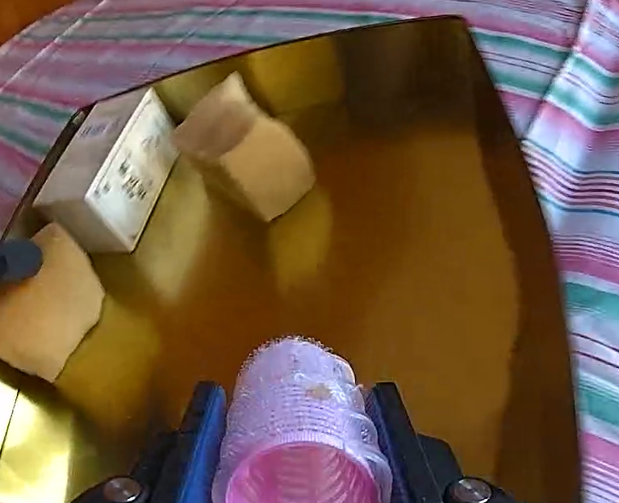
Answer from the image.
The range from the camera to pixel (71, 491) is 0.204 m.
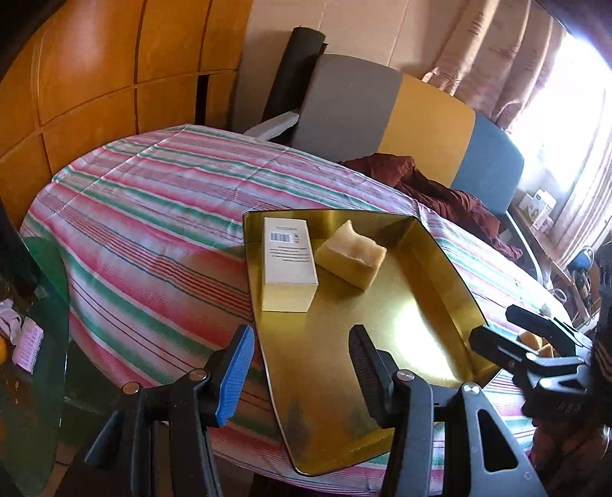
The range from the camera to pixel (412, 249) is 0.358 m.
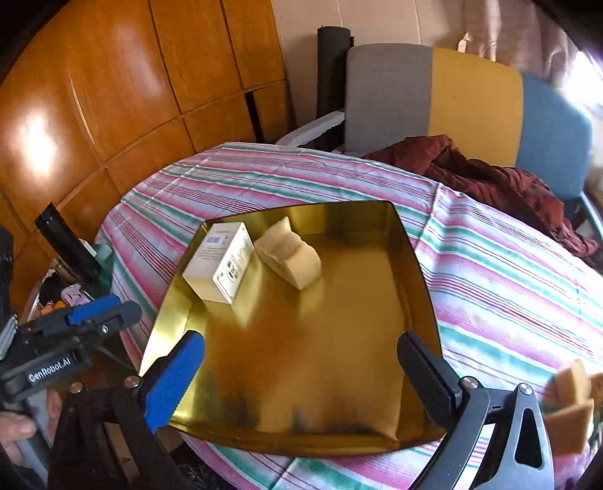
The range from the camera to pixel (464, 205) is 0.336 m.
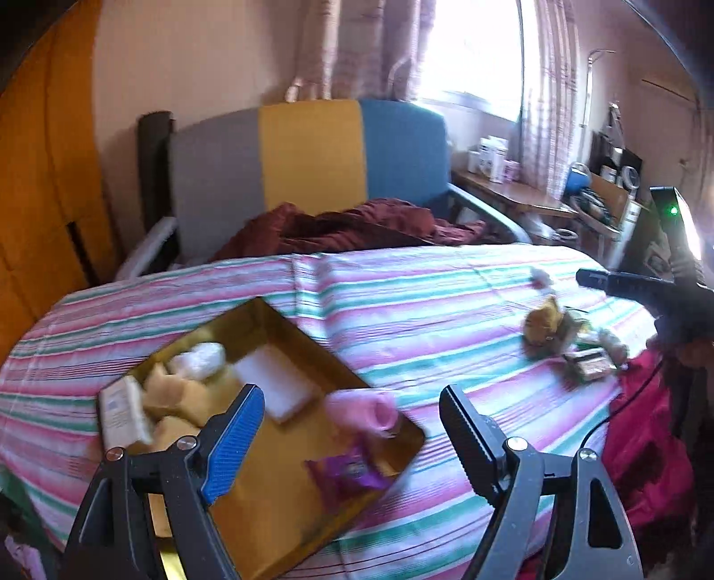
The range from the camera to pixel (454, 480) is 0.216 m.
